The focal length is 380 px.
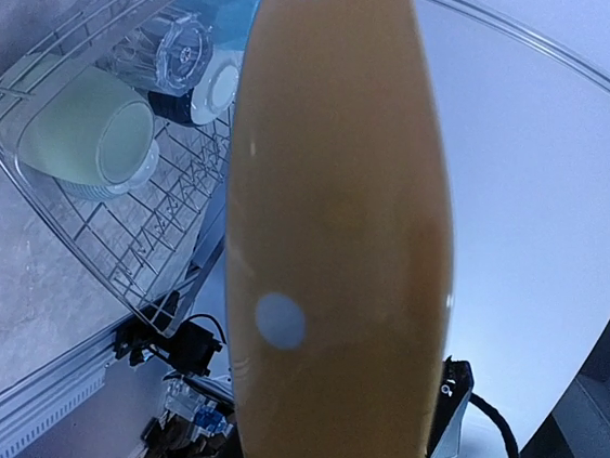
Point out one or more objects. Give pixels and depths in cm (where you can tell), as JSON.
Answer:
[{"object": "light blue mug", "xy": [225, 2], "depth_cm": 26.9}, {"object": "clear glass", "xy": [177, 51]}]

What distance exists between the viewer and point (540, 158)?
0.659m

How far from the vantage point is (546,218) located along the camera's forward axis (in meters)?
0.676

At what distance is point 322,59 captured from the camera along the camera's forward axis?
0.193 feet

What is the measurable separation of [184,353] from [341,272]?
2.052 feet

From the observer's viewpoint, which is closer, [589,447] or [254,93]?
[254,93]

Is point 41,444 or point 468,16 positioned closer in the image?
point 41,444

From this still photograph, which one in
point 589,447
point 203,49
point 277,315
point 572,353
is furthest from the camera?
point 589,447

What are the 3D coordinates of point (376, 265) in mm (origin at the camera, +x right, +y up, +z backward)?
(10, -5, -54)

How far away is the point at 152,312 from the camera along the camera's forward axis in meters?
0.659

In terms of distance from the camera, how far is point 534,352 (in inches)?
28.56

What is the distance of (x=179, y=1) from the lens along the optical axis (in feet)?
0.907

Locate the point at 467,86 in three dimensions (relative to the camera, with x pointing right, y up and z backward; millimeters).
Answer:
(317, 279, -667)

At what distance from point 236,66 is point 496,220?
57.6 centimetres

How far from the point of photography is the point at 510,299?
0.719 m

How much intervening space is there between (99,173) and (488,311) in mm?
762

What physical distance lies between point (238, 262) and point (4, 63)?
0.287m

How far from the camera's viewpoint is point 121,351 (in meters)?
0.570
